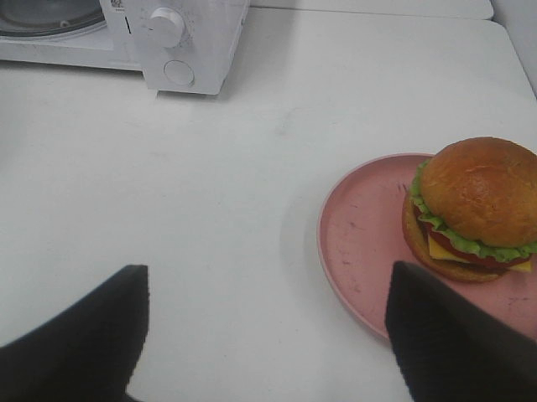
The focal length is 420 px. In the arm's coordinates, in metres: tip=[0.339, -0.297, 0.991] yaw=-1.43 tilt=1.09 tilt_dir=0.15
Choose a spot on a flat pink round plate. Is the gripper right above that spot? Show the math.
Flat pink round plate: pixel (361, 243)
Spot straight below the gripper: below the image
Gap right in the image ≈ 0.090 m
Gap up in the image ≈ 0.165 m
Image right, in the arm's axes = (cos(yaw), sin(yaw)) = (cos(-1.43), sin(-1.43)) = (0.140, -0.990)
Image up, in the arm's axes = (-sin(yaw), cos(yaw)) = (0.990, 0.140)
Move = gap right × image right + gap up × image up = 0.090 × (0.140, -0.990) + 0.165 × (0.990, 0.140) = (0.176, -0.066) m
Target = tip + move = (0.339, -0.297) + (0.176, -0.066) = (0.515, -0.363) m
Length of the move = √(0.176² + (-0.066)²) = 0.188 m
Lined up (within 0.02 m)? 0.188 ≥ 0.02, so no
